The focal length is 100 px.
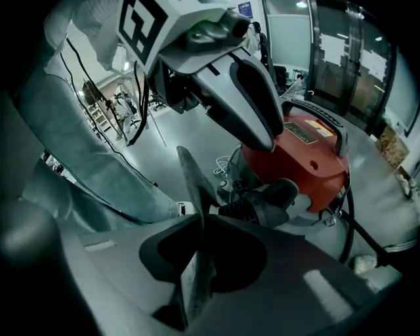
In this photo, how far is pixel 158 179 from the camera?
29.83 inches

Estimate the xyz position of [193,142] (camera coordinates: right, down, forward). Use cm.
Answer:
(-14.5, -22.8, 94.6)

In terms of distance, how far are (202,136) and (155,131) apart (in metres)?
0.787

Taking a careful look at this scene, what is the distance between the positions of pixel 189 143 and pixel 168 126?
2.152ft

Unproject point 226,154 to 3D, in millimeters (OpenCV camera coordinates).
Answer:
(137, -90, 764)

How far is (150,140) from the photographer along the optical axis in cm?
117.5

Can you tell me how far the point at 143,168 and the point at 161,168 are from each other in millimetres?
232

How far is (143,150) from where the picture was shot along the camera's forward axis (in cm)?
106.8

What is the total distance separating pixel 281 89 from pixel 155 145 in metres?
2.596

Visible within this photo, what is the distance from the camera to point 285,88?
1531 mm

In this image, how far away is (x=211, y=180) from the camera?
0.644 metres

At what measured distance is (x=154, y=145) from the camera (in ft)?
3.528

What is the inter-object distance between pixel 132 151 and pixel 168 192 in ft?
3.130

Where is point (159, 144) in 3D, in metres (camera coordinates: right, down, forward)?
(-0.573, -0.239, 1.062)

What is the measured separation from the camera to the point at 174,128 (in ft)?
4.085

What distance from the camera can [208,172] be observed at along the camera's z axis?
68.5 centimetres

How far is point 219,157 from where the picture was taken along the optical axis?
2.439 ft
